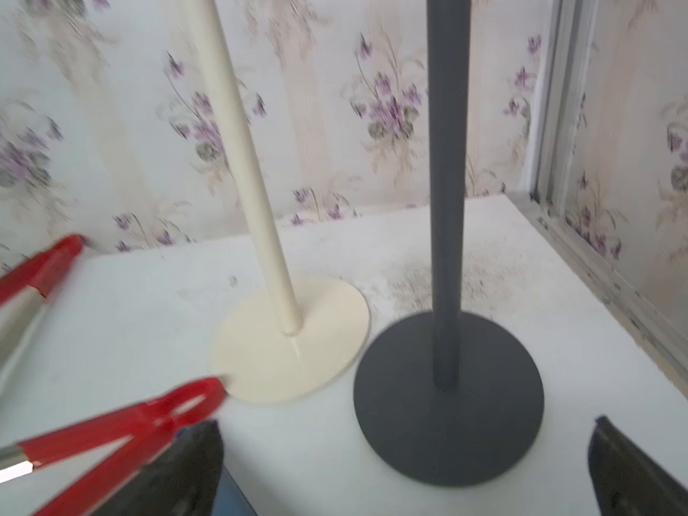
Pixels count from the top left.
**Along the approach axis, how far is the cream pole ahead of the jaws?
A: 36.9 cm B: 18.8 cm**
B: 18.8 cm

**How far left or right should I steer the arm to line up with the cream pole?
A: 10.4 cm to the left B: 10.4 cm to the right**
A: 10.4 cm to the left

